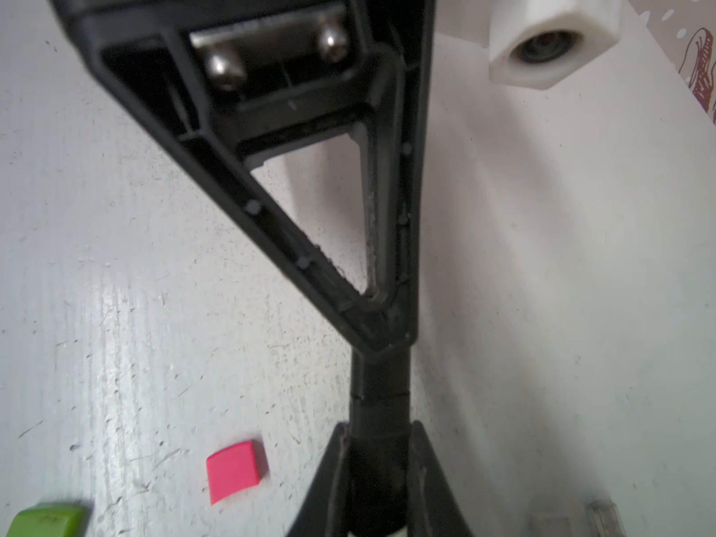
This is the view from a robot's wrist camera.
Is the black drive @ <380, 414> nearer than 50 mm to the camera or not? No.
What's the depth to the point at <321, 89>? I need it in millimeters. 62 mm.
Estimate the distance from the camera to the point at <19, 192>. I need it in millimeters. 161 mm.
Straight-line distance, the black drive @ <380, 414> to the point at <321, 89>? I need it in millimeters. 76 mm.
Which one is less deep in the scene, the point at <700, 478> or the point at <155, 438>? The point at <155, 438>.
how far apart the point at <19, 192> and the point at <155, 438>
I need it in millimeters. 134 mm.
quick q: the point at <569, 252> under 400 mm from the cam? Yes.
Estimate how far from the lens the point at <588, 384> is. I need it in millimeters. 181 mm.
